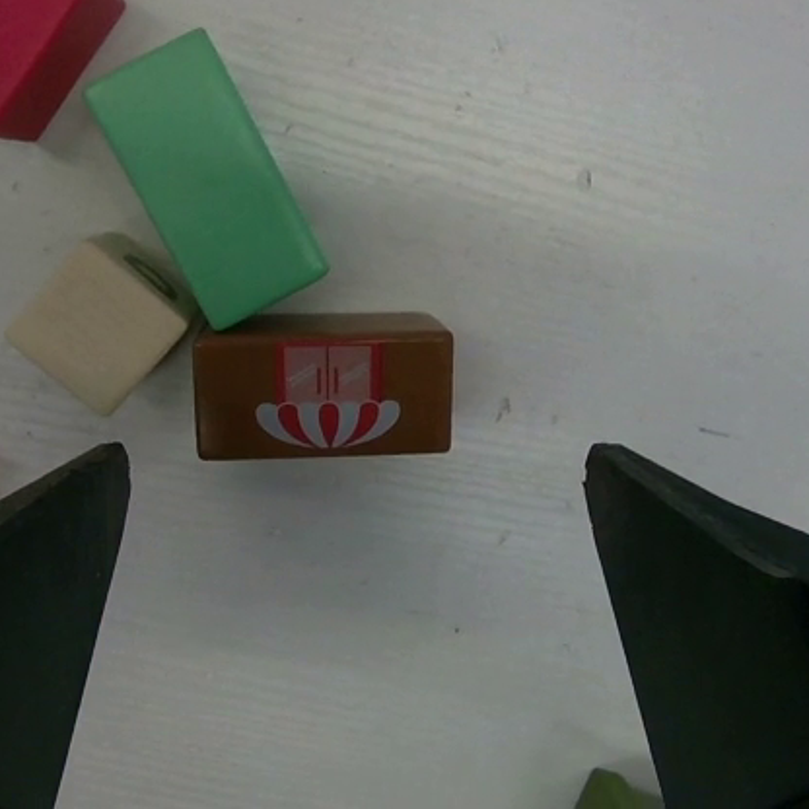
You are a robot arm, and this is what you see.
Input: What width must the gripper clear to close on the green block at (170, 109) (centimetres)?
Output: 2.9 cm
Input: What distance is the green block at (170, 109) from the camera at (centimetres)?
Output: 15.9 cm
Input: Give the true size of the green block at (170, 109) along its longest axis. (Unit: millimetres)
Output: 57 mm
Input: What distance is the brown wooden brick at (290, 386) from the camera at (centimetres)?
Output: 17.3 cm
